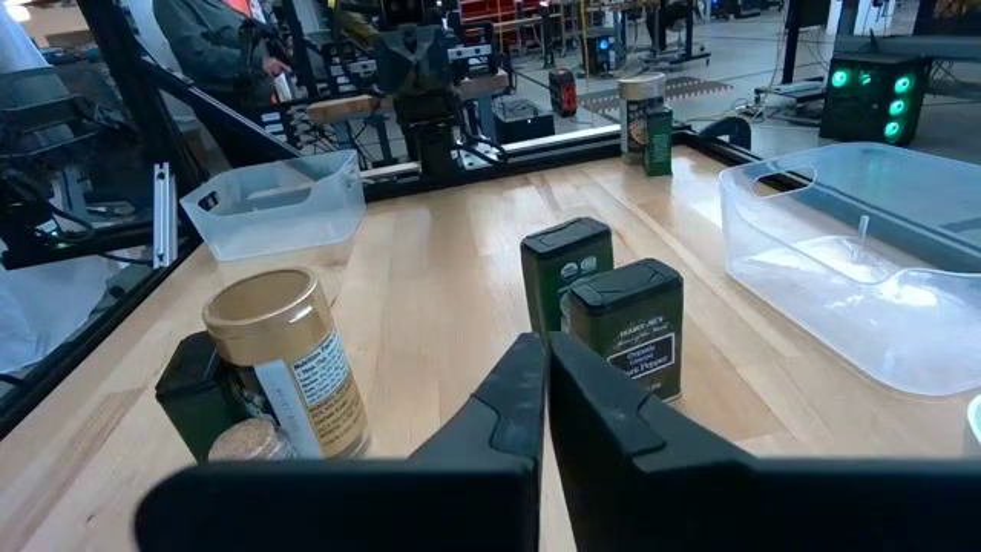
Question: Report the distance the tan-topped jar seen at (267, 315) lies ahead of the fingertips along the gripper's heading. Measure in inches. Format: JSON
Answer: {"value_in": 4.6}

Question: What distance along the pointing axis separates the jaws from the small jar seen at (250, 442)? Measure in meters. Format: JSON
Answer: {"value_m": 0.091}

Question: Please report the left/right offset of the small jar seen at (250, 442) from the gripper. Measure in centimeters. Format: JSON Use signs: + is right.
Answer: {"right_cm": -12.2}

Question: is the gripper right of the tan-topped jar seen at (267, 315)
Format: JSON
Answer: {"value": true}

